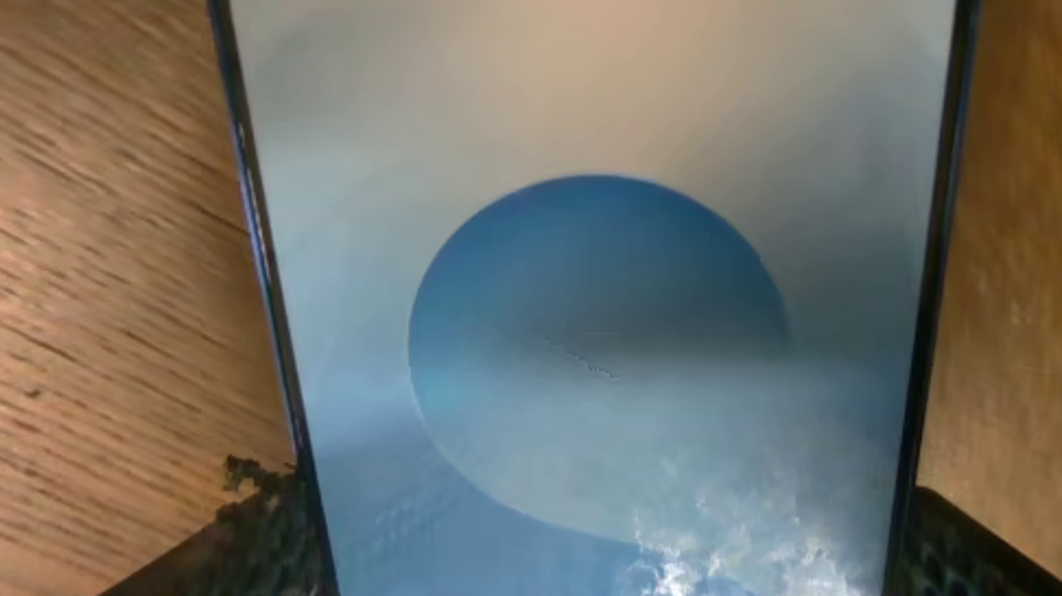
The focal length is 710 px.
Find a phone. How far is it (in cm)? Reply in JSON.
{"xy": [599, 92], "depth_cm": 7.2}
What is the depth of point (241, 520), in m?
0.08
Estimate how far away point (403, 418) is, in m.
0.08
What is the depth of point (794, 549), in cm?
9.0
